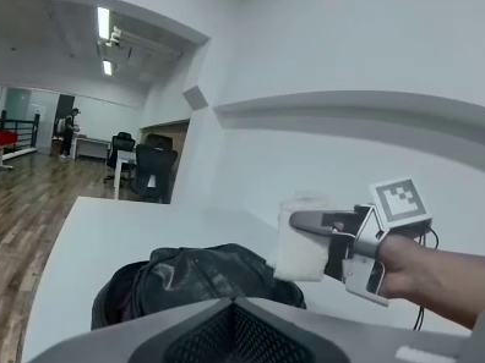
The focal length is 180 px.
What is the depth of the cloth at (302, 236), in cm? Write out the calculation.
Physical span ≈ 7.6 cm
Opposite edges: (279, 231), (328, 243)
Span in the image = sqrt((328 - 279)^2 + (243 - 231)^2) = 50 px
Distance from the camera = focal length * physical span / span in the image = 180 * 7.6 / 50 = 27.4 cm
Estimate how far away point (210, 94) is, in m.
1.46
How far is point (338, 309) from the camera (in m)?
0.46
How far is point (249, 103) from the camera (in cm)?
117.1
